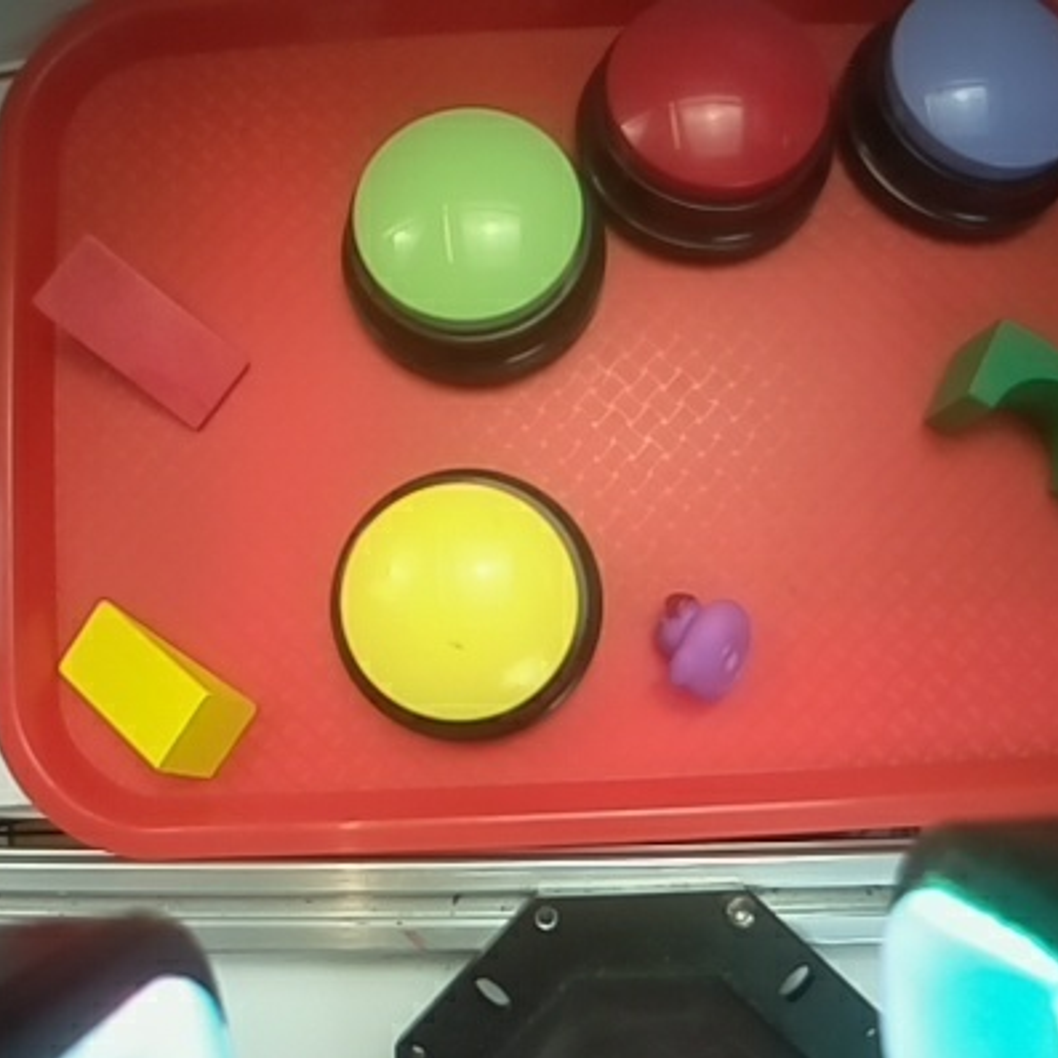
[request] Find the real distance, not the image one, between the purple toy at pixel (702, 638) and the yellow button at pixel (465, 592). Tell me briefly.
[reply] roughly 75 mm
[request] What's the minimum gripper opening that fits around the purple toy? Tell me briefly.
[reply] Around 29 mm across.
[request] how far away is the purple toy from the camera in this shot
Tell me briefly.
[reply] The camera is 274 mm from the purple toy.
